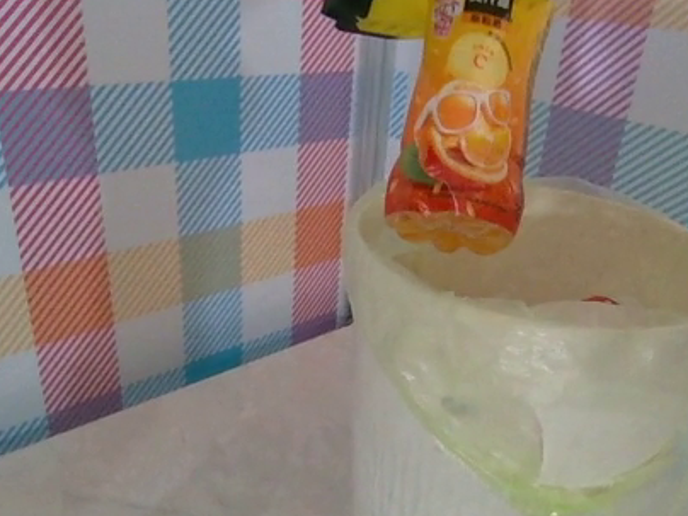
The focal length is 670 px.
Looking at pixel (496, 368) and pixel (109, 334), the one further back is pixel (109, 334).
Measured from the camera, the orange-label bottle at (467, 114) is 29.8 centimeters away.
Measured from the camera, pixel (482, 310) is 34.7 centimeters away.
